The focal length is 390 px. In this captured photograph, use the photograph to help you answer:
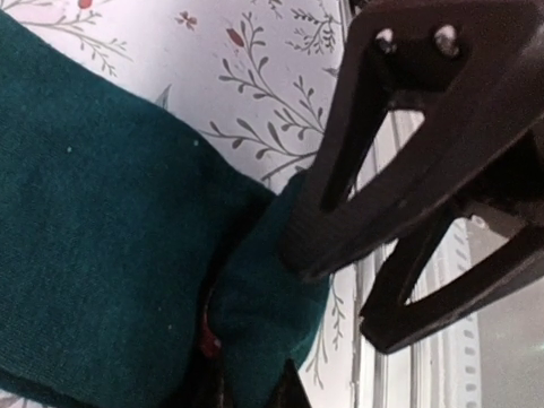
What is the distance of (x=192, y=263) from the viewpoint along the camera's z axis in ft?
0.332

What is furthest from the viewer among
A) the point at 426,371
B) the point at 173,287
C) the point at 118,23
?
the point at 426,371

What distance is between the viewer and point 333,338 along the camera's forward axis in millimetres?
136

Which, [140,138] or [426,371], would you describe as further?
[426,371]

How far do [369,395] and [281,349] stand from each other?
0.255 feet

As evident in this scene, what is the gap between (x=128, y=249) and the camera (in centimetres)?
9.0

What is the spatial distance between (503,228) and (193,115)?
0.367ft

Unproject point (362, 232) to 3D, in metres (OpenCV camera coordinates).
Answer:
(0.018, 0.006, 0.074)

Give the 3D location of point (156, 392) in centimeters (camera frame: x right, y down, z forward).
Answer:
(-2.7, 4.5, 8.1)

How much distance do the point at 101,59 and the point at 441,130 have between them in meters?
0.104

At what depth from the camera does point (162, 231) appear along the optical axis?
99 millimetres

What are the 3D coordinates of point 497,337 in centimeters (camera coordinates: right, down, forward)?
(16.6, 10.0, 24.2)

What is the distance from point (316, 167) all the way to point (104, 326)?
0.063m

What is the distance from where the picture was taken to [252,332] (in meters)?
0.087

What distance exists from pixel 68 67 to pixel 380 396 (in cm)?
16.4

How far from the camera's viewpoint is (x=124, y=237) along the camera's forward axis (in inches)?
3.56

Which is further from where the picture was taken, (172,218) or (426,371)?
(426,371)

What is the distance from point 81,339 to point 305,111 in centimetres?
13.8

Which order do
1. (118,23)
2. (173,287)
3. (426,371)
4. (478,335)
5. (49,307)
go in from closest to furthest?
1. (49,307)
2. (173,287)
3. (118,23)
4. (426,371)
5. (478,335)

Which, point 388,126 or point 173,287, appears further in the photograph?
point 388,126

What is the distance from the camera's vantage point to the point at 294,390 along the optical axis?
7.8 cm

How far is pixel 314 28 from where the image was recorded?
0.218 m

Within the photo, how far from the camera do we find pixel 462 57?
72 millimetres
